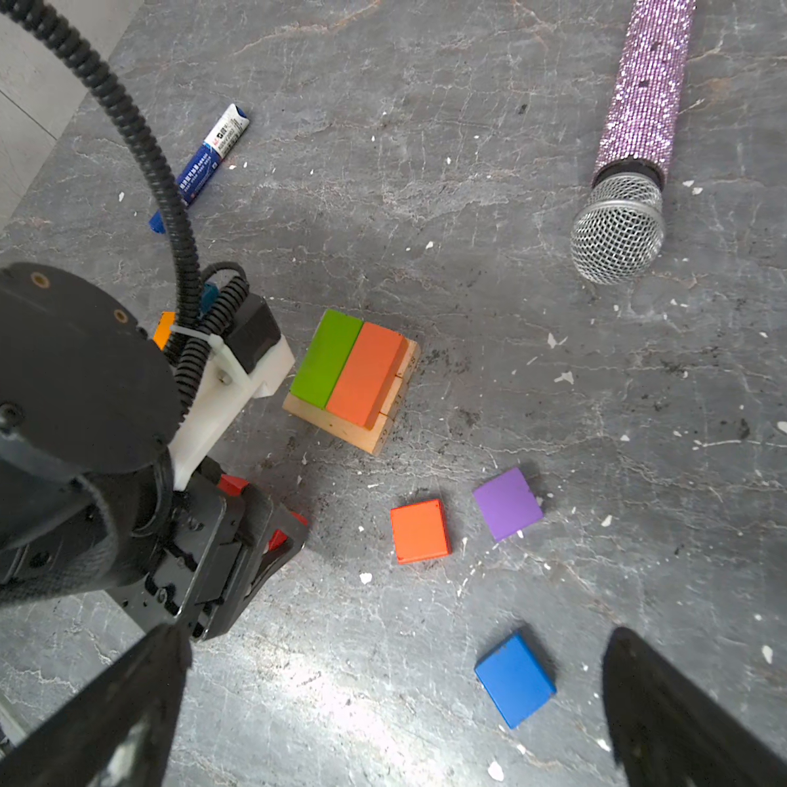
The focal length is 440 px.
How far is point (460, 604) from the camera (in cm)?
25.3
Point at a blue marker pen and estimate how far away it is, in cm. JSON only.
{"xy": [231, 124], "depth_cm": 40.1}
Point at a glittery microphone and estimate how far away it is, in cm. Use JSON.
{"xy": [620, 227], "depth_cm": 23.7}
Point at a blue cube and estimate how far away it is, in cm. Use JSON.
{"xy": [519, 686], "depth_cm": 22.1}
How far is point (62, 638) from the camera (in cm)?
32.2
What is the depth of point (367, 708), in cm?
25.2
